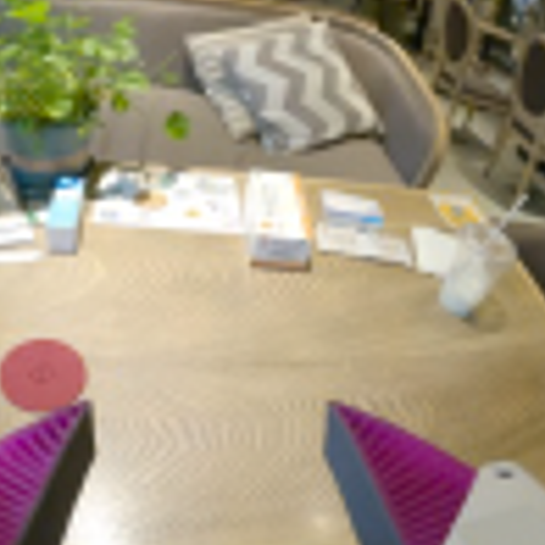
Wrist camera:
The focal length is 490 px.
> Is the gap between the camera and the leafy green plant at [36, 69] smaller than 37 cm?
No
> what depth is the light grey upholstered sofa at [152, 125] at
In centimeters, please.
132.8 cm
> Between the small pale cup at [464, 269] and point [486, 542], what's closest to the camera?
Point [486, 542]
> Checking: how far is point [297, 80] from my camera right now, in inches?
53.1 in
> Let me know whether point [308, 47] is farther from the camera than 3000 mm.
No
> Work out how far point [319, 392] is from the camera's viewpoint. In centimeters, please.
49.6 cm
